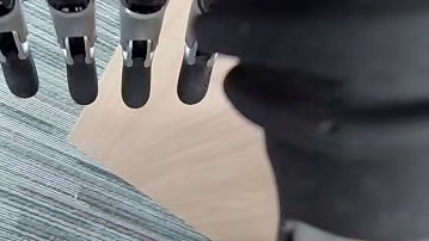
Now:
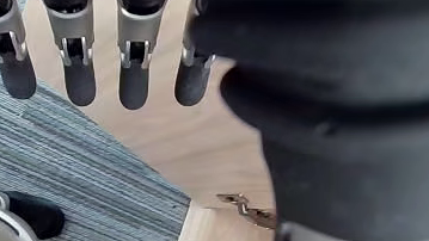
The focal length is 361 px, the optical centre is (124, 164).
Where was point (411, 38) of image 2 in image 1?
on the gripper
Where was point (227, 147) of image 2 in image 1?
hidden
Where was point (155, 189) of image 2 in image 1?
out of view
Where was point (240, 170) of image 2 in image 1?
out of view
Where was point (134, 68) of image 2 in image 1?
on the gripper
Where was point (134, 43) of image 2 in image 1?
on the gripper
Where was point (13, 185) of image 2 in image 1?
out of view
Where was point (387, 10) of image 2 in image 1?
on the gripper
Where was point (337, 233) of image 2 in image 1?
on the gripper
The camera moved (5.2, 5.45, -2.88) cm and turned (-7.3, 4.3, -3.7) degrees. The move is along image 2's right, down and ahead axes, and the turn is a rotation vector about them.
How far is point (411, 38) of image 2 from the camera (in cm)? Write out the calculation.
In image 1: it moves with the camera, so can't triangulate
Depth by eye ≈ 3.7 cm
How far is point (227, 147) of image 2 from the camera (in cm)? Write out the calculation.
In image 1: hidden, so can't triangulate
Depth by eye ≈ 43.1 cm
